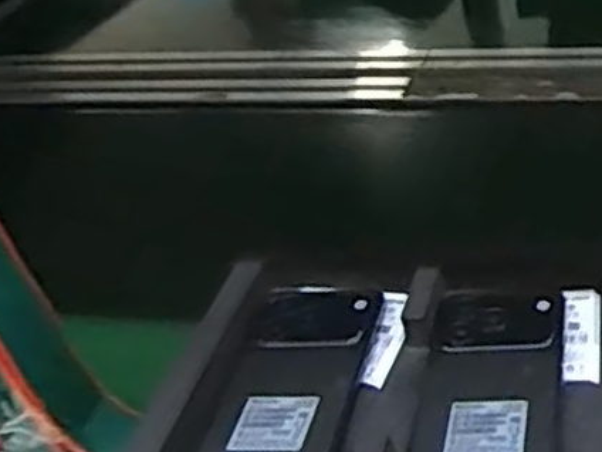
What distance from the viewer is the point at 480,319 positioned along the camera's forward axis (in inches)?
21.32

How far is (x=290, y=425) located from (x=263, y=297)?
4.04 inches

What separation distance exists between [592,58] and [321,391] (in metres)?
0.535

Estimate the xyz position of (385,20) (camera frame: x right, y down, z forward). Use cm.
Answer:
(13.7, -33.4, 152.3)

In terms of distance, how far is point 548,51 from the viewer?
0.949 metres

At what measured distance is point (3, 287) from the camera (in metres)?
0.637

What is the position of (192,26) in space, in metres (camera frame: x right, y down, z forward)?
(-0.218, -0.427, 2.091)

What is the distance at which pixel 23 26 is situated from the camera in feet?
4.599

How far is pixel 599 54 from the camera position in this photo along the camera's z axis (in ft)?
3.006

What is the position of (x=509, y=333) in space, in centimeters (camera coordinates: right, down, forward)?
(11.8, 6.2, 52.8)

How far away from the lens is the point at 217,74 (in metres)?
1.036

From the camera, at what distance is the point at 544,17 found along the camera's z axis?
4.332ft

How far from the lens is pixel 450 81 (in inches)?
36.48

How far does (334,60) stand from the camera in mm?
1013
